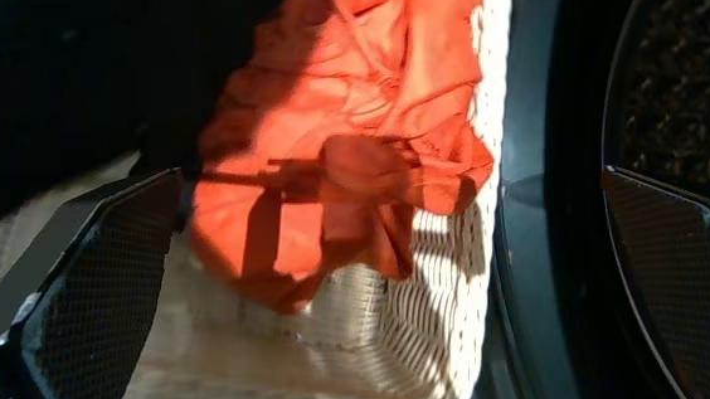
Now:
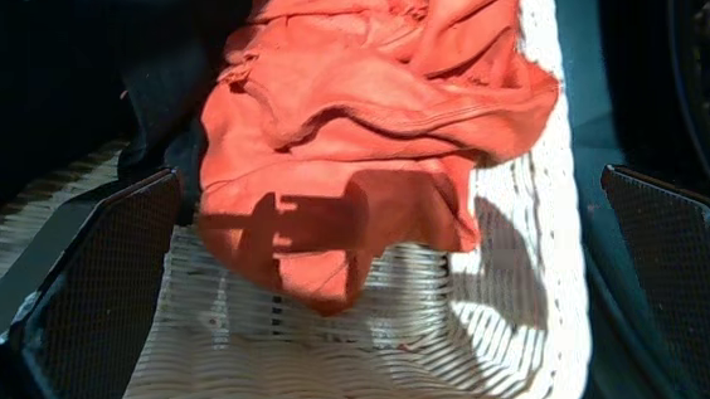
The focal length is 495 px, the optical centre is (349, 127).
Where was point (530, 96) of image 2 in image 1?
[469, 170]
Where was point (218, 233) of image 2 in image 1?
[205, 244]
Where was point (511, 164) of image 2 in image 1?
[448, 216]
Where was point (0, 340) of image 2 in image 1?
on the gripper
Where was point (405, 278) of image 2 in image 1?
[351, 290]
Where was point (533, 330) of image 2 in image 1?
[440, 350]
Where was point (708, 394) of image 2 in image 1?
on the gripper
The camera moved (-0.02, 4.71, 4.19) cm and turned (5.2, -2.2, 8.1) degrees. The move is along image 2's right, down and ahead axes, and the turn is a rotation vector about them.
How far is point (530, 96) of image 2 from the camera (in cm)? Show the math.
Match in image 1: (469, 170)
Lens distortion: small
With the camera's turn undone = (469, 170) rotated by (-5.2, 2.2, -8.1) degrees = (499, 197)
Disparity in y = 197 - 96 = 101 px
Pixels from centre = 197 - 127 = 70 px
Depth = (focal length · move down - pixels from centre · move ahead) / disparity = (495 · 4.71 - 70 · 4.19) / 101 = (2331.45 - 293.3) / 101 = 2038.15 / 101 = 20.2 cm
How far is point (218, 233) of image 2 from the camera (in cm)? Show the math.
Match in image 1: (205, 244)
Lens distortion: small
With the camera's turn undone = (205, 244) rotated by (-5.2, 2.2, -8.1) degrees = (243, 309)
Disparity in y = 309 - 233 = 76 px
Pixels from centre = 309 - 127 = 182 px
Depth = (focal length · move down - pixels from centre · move ahead) / disparity = (495 · 4.71 - 182 · 4.19) / 76 = (2331.45 - 762.58) / 76 = 1568.87 / 76 = 20.6 cm
